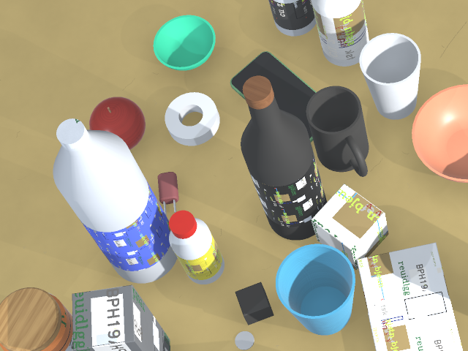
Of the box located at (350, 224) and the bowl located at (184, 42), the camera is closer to the box.
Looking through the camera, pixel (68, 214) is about 1.60 m away.
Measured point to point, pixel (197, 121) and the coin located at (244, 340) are 0.31 m apart.
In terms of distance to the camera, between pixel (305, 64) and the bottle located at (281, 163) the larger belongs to pixel (305, 64).
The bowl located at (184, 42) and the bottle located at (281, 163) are 0.38 m apart.
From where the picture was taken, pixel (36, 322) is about 1.37 m away.
